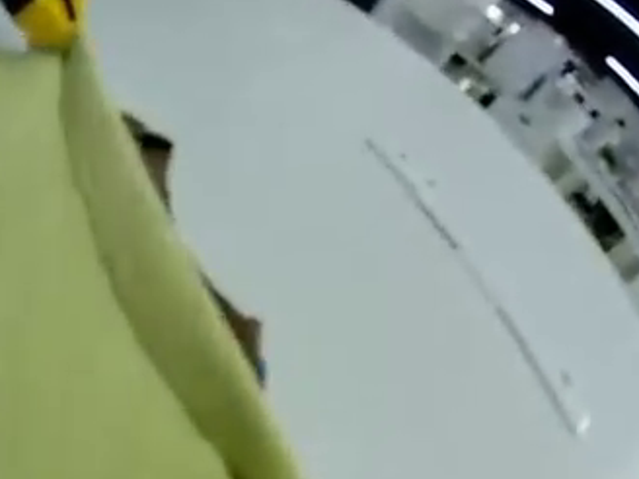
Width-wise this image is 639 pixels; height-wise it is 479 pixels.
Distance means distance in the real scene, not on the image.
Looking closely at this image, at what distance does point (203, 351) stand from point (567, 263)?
1.701 feet

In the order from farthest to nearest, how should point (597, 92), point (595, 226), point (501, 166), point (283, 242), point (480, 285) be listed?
1. point (597, 92)
2. point (595, 226)
3. point (501, 166)
4. point (480, 285)
5. point (283, 242)

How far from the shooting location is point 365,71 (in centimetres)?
54.2

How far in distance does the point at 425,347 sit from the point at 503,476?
8.5cm

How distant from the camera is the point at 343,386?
16.8cm

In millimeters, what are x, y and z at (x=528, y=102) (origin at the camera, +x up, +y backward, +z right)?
(807, -1926, 1094)

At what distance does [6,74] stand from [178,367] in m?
0.22

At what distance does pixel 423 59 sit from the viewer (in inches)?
36.97

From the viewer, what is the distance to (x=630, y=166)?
424.7 cm

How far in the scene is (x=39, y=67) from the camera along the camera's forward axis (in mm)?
205

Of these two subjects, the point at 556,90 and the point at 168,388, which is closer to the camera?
the point at 168,388

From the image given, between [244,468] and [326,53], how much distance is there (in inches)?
20.55

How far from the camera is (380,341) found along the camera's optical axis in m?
0.20

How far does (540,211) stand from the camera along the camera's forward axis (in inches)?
22.14

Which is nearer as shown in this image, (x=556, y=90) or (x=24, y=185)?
(x=24, y=185)

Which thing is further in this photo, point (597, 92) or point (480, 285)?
point (597, 92)

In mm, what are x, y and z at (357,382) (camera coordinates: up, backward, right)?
(-63, -173, 17)

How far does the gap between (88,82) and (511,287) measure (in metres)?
0.34

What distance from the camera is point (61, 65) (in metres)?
0.21

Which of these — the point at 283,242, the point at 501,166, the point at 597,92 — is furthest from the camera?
the point at 597,92

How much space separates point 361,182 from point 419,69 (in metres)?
0.62

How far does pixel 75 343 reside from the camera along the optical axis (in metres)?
0.12

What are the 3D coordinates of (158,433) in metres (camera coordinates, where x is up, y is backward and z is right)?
(-0.057, -0.107, -0.049)
